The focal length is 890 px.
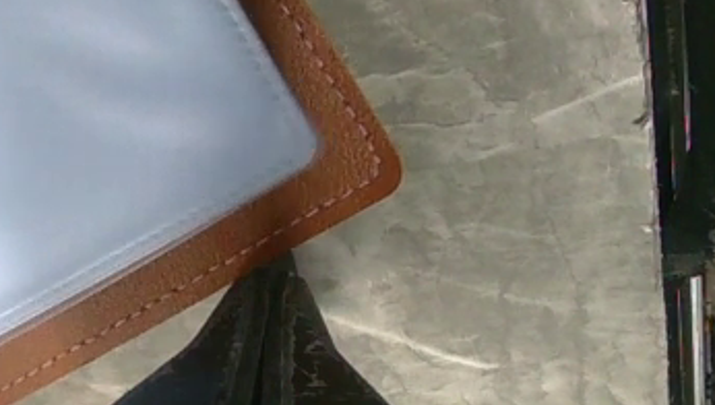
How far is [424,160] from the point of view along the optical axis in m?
0.142

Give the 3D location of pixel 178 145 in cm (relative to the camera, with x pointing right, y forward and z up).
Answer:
(-2.5, 12.4, 0.8)

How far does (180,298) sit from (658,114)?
0.262ft

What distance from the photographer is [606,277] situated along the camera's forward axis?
15.3 cm

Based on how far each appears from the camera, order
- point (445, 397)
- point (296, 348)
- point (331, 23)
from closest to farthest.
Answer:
point (296, 348) → point (331, 23) → point (445, 397)

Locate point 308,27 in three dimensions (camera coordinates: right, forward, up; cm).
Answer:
(-0.7, 12.8, 2.5)

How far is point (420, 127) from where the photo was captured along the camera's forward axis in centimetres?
13.9

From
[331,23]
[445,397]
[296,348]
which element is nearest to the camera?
[296,348]

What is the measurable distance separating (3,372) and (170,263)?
0.034 m

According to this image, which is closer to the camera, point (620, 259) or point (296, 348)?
point (296, 348)

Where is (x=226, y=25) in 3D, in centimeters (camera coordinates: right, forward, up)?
(-1.8, 12.2, 2.4)

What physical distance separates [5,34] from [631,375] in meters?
0.119

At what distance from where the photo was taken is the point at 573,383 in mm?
163

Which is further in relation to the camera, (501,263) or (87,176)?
(501,263)

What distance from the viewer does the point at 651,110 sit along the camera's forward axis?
13.9 centimetres

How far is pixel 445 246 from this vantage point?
0.149 meters

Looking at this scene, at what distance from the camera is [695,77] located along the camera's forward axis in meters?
0.137

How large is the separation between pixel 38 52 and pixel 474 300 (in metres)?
0.081

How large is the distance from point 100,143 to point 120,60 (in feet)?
0.039

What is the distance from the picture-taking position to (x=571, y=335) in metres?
0.158

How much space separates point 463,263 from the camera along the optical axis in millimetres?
151

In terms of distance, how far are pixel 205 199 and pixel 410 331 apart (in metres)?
0.049

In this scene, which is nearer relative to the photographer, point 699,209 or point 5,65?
point 5,65
